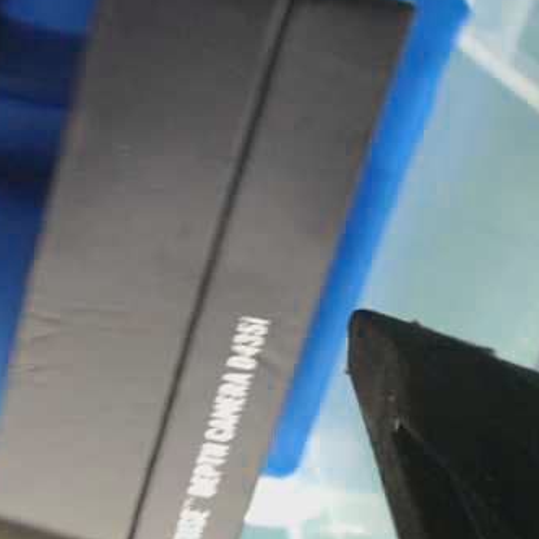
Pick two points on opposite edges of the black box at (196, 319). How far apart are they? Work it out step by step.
Real span ~ 5.1 cm
Edge pixels: (30, 278), (300, 345)
Span in the image = sqrt((300 - 30)**2 + (345 - 278)**2) = 278 px
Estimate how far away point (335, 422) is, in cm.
28.4
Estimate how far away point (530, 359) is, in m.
0.185
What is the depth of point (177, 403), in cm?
19.8
